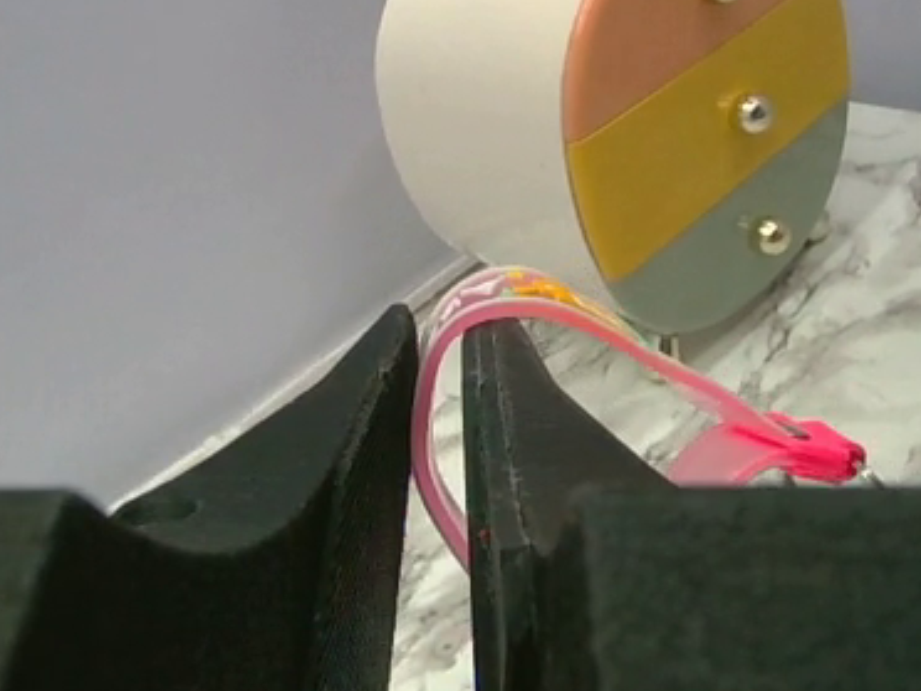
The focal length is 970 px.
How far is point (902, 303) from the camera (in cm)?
55.5
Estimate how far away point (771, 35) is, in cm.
52.1
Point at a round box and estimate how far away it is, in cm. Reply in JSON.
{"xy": [615, 63], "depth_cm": 45.3}
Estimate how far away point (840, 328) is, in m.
0.551
